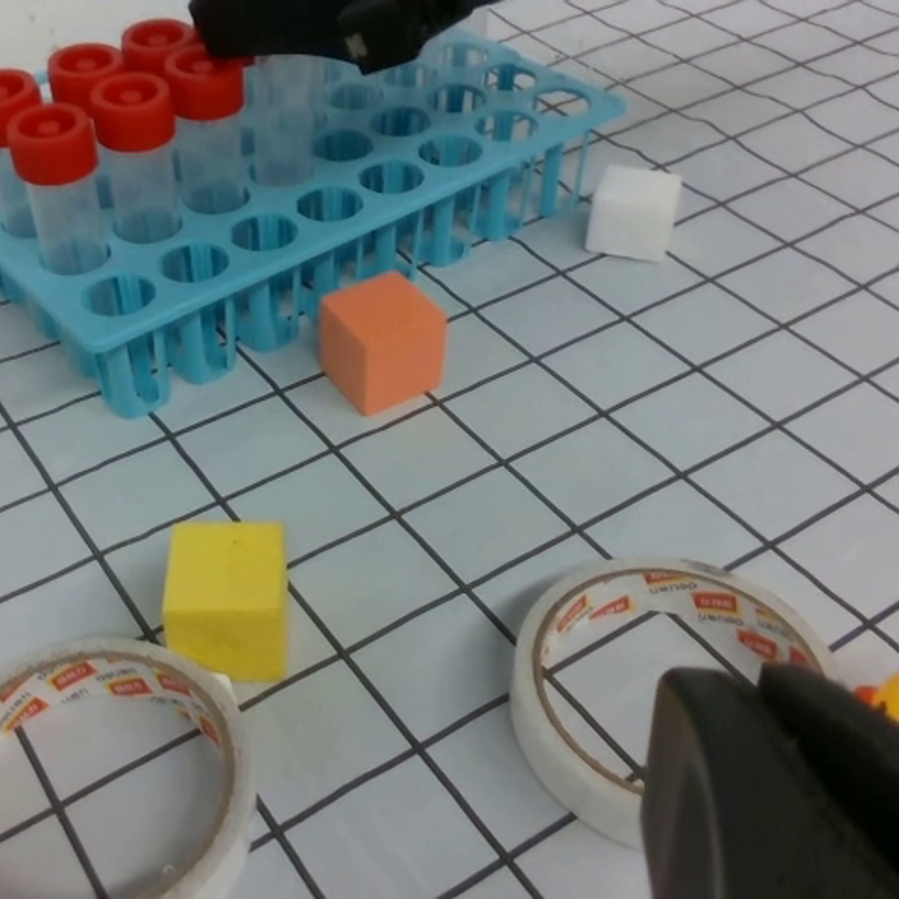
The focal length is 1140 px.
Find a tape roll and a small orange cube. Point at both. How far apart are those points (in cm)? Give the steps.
Tape roll: pixel (738, 617), depth ≈ 34.6 cm
Small orange cube: pixel (381, 328), depth ≈ 41.1 cm
Gap across the image ≈ 14.0 cm
Depth gap = 41.1 - 34.6 = 6.5 cm
Straight-line distance = √(gap across the image² + depth gap²) = √(14.0² + 6.5²) = 15.4 cm
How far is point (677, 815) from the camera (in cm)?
10.5
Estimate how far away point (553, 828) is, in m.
0.307
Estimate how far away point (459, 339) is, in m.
0.462
